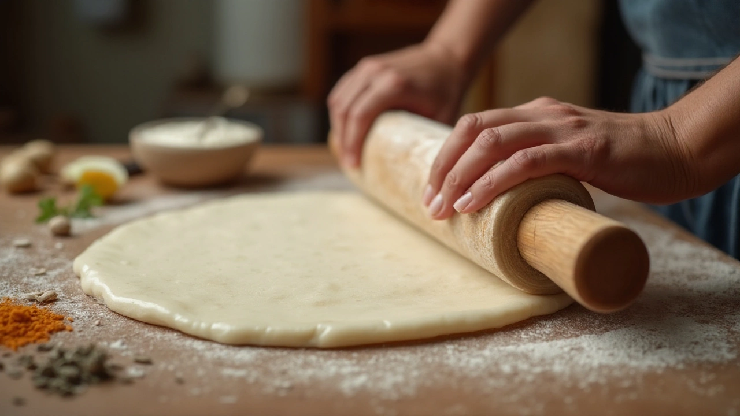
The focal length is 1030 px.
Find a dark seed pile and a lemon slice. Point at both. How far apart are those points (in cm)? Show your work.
Dark seed pile: pixel (70, 369), depth: about 64.2 cm
Lemon slice: pixel (96, 174), depth: about 98.2 cm
Difference across the image: about 15.3 cm
Depth difference = 98.2 - 64.2 = 34.0 cm
Straight-line distance = sqrt(difference across the image^2 + depth difference^2) = sqrt(15.3^2 + 34.0^2) = 37.3 cm
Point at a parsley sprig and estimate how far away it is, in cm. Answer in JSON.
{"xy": [73, 208], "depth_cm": 94.6}
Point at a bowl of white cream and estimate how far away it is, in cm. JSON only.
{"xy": [195, 149], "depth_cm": 101.4}
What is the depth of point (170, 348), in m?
0.683
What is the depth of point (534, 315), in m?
0.725
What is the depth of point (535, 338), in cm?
70.1
